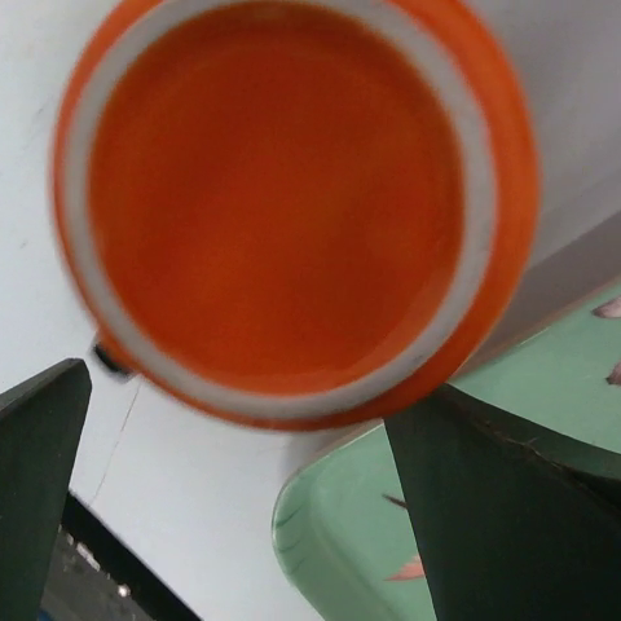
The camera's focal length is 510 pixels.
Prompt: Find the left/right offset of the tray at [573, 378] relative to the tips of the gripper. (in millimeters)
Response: right: 102mm

